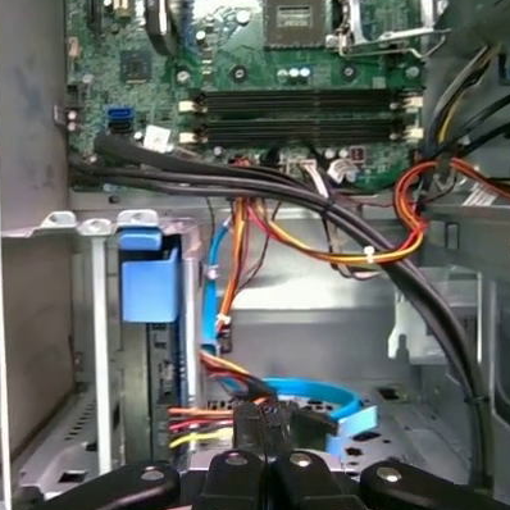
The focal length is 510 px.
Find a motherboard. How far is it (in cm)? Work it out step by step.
Pixel: (235, 35)
Endpoints: (67, 45), (419, 51)
Size in pixels = sqrt((419 - 67)**2 + (51 - 45)**2) = 352 px
Physical size ~ 23.6 cm
Distance = focal length * physical size / size in pixels = 510 * 23.6 / 352 = 34.2 cm
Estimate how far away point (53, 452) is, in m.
0.25
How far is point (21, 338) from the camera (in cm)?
27.7
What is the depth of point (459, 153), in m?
0.35
